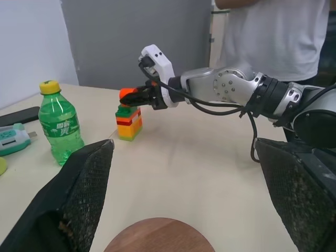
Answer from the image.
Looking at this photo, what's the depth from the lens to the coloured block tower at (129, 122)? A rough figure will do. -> Maybe 42 centimeters.
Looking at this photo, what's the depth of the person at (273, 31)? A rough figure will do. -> Maybe 78 centimeters.
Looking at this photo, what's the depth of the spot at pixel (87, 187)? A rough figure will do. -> Maybe 7 centimeters.
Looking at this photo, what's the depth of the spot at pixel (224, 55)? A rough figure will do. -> Maybe 90 centimeters.
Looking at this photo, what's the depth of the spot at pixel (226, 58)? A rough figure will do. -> Maybe 89 centimeters.
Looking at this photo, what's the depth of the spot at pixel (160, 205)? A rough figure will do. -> Maybe 30 centimeters.
